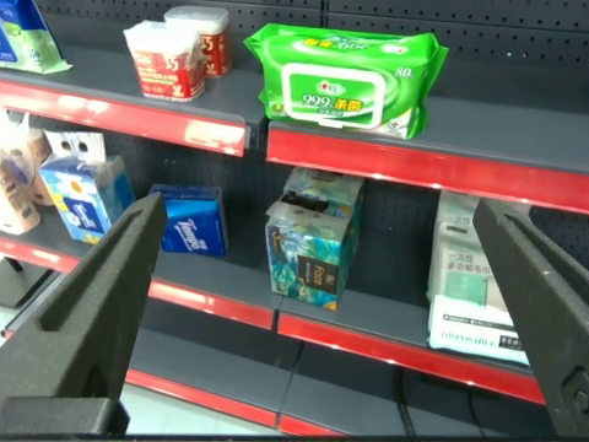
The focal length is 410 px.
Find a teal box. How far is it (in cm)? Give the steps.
Pixel: (87, 184)
Endpoints: (57, 207), (126, 176)
Apparent size = sqrt((126 - 57)^2 + (207 - 176)^2) = 76 px
Real size: about 14.6 cm
Distance = focal length * real size / apparent size = 410 * 14.6 / 76 = 78.8 cm
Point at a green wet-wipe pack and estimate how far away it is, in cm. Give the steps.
Pixel: (349, 80)
Endpoints: (264, 75), (431, 87)
Apparent size = sqrt((431 - 264)^2 + (87 - 75)^2) = 167 px
Real size: about 18.1 cm
Distance = focal length * real size / apparent size = 410 * 18.1 / 167 = 44.4 cm
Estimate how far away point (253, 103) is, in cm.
52.4
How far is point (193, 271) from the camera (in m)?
0.81
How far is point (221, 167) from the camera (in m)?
0.92
